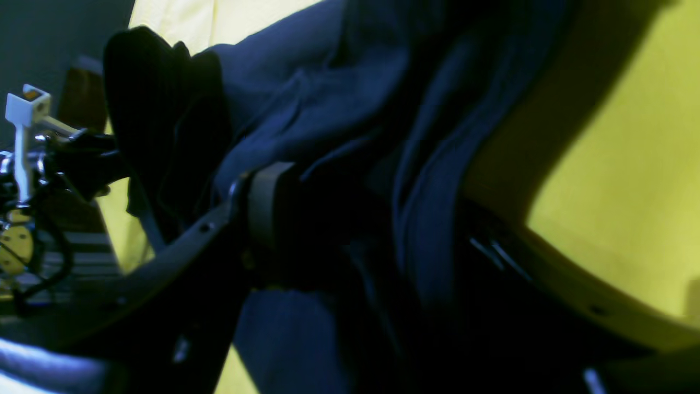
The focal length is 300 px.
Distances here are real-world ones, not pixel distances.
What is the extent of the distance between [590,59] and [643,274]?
0.062m

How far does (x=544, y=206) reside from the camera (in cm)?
8.9

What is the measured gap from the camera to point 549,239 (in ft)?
0.290

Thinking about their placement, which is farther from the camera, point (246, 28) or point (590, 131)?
point (246, 28)

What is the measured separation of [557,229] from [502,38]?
60 mm

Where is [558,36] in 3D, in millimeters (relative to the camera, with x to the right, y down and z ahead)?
(58, -45, 83)

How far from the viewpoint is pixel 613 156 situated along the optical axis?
8.2 centimetres

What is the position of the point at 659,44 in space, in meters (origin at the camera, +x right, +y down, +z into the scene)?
(0.083, -0.041, 0.079)

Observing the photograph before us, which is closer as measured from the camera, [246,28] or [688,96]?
[688,96]

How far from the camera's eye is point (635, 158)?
79 millimetres

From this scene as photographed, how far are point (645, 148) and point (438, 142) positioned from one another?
5.3 centimetres

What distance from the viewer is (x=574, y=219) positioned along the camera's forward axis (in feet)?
0.282

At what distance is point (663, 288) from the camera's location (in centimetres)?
7.2

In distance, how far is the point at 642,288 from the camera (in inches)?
2.92

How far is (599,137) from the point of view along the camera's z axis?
0.279 ft

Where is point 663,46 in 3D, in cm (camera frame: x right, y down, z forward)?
(8.3, -4.0, 7.8)

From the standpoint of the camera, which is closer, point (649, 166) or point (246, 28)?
point (649, 166)

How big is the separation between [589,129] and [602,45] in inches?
1.01

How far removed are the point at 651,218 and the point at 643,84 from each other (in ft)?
0.119

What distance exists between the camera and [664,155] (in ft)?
0.246
